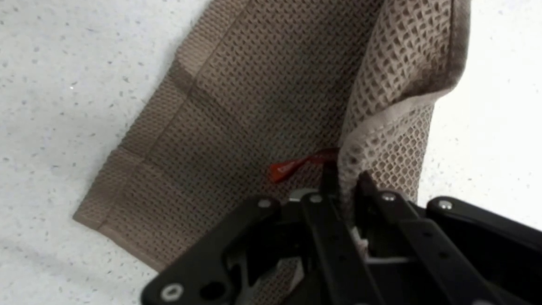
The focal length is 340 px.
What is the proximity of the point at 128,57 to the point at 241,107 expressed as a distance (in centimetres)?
7.5

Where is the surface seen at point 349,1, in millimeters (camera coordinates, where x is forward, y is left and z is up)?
(210, -49, 94)

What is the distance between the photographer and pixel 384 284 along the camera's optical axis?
86mm

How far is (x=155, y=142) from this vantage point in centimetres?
22.4

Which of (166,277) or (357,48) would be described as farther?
(357,48)

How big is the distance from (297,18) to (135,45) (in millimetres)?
101

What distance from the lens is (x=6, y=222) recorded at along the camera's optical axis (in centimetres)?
23.2

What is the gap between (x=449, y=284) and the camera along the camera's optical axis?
78 mm

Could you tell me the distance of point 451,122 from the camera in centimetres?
24.0

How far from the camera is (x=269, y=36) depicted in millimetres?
212

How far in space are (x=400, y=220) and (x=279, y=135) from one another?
0.127 meters

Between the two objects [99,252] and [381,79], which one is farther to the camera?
[99,252]

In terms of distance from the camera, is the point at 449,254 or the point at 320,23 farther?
the point at 320,23

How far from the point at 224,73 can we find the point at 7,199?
16.5cm

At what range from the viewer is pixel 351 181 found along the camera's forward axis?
5.86 inches

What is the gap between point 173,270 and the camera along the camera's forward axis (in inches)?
3.62

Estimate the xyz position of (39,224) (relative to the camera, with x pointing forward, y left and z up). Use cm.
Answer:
(23.4, 15.5, -4.8)
